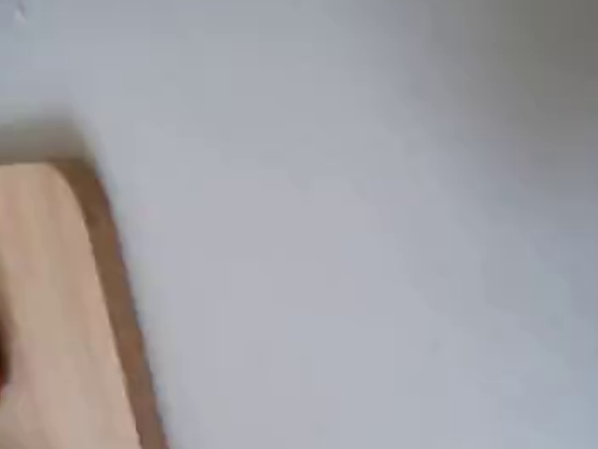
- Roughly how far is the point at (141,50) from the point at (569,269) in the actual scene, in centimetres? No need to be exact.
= 11
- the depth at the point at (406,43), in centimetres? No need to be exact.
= 11
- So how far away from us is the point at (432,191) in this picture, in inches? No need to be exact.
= 5
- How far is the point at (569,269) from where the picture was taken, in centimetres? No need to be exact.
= 11
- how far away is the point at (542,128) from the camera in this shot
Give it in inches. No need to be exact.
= 4
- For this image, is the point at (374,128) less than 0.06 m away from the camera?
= no
